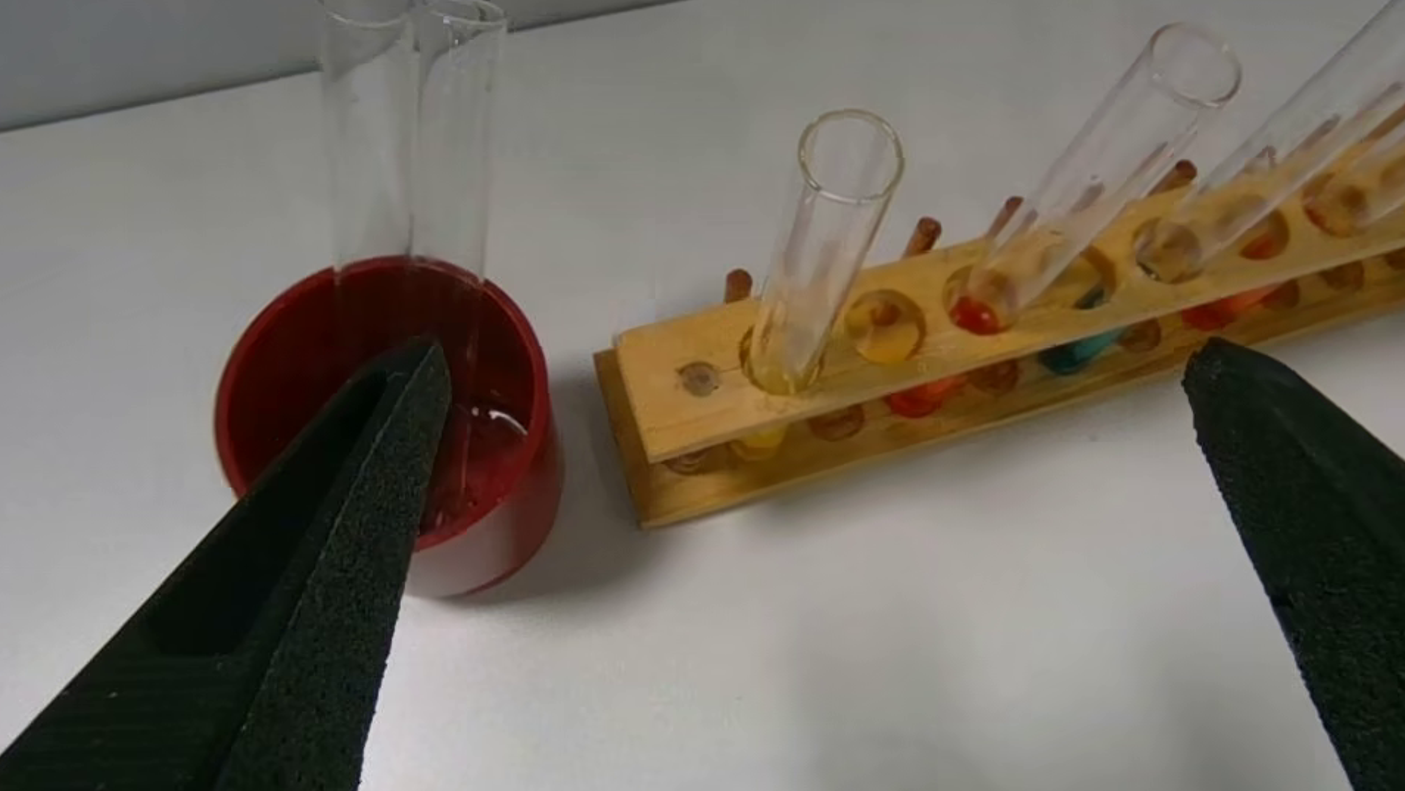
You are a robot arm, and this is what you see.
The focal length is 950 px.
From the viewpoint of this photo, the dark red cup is 10.4 inches away.
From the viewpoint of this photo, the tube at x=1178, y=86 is 6.9 inches away.
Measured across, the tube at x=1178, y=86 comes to 0.7 inches.
